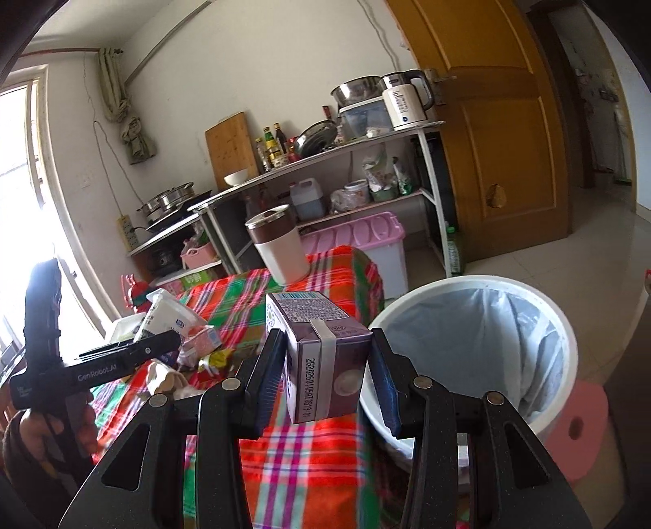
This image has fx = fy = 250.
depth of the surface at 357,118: 100.6 centimetres.
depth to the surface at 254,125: 125.7 centimetres.
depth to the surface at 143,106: 118.2 centimetres.
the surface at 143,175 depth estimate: 137.9 centimetres.
